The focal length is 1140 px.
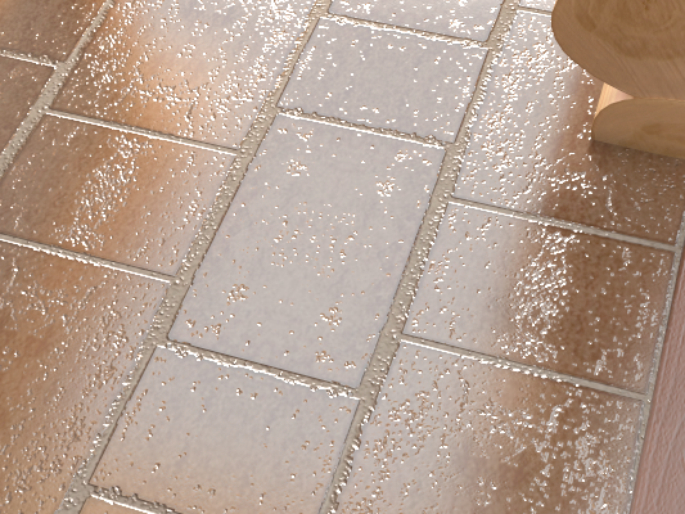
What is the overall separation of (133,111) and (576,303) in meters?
0.94

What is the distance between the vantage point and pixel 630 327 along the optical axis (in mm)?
1870

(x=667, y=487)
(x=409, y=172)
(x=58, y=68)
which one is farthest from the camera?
(x=58, y=68)

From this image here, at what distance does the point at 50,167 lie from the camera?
2.16 meters

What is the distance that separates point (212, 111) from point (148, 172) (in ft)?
0.61

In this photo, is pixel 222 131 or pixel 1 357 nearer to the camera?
pixel 1 357

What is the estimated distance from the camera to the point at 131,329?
6.36 ft

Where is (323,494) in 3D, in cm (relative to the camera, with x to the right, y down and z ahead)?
(-3, 36, 174)

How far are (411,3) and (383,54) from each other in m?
0.16

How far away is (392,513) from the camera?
5.63 feet

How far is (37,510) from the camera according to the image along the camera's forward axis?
5.77ft

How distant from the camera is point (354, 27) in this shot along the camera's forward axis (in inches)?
91.5

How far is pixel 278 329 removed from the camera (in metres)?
1.92

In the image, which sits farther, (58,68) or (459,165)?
(58,68)

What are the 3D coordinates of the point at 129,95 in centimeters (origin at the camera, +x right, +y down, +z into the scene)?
(-42, -32, 226)

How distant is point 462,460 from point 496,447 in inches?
2.3

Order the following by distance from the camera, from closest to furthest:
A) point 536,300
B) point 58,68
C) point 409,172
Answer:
point 536,300 < point 409,172 < point 58,68

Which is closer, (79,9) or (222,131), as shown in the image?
(222,131)

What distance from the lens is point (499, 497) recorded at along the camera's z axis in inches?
67.6

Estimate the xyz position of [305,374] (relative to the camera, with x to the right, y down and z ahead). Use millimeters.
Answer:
(-60, 191, 1863)

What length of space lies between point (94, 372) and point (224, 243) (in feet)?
1.05

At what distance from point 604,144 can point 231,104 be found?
72cm

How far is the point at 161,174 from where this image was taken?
213 cm
